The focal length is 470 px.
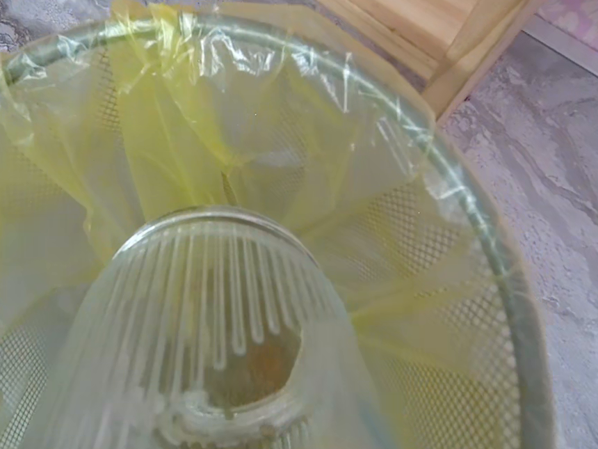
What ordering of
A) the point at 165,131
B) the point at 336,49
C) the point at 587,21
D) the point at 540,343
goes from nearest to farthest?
the point at 540,343
the point at 336,49
the point at 165,131
the point at 587,21

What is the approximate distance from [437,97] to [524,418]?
15.1 cm

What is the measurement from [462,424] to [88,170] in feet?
0.57

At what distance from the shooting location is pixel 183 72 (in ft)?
0.57

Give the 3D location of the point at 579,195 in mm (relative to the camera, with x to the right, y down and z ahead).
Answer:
(237, -24, 469)

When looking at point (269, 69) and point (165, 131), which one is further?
point (165, 131)

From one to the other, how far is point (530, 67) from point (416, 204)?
1.290ft

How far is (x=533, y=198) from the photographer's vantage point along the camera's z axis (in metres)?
0.46

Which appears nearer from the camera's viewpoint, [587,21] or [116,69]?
[116,69]

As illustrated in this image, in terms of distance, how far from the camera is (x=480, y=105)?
48.3cm

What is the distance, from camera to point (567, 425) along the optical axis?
41.7cm

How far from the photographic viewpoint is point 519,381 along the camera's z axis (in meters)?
0.15

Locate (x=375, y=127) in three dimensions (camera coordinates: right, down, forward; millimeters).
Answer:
(24, -31, 169)

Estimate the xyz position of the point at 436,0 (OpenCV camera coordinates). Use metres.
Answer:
(0.063, -0.101, 0.245)

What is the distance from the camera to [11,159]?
6.75 inches

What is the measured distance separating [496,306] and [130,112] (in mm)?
151

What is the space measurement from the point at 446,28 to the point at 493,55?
28 millimetres

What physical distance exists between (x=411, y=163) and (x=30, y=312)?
183mm

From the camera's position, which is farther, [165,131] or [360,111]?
[165,131]

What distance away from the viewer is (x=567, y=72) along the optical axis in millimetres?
501

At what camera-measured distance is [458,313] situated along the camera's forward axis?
168 millimetres

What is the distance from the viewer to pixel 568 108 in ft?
1.61

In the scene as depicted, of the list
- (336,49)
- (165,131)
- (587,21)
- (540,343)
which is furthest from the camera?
(587,21)
